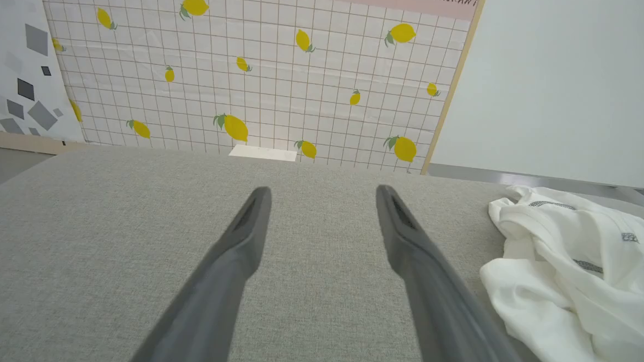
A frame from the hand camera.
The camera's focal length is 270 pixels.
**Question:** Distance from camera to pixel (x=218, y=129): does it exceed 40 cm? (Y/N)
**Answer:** Y

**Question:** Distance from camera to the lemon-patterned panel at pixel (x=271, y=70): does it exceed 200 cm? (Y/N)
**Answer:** N

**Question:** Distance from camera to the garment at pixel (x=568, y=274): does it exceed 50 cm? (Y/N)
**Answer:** N

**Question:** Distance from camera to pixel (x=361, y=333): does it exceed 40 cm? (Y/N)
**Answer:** N

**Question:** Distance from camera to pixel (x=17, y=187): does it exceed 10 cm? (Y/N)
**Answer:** Y

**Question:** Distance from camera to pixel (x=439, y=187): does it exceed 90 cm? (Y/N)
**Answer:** N

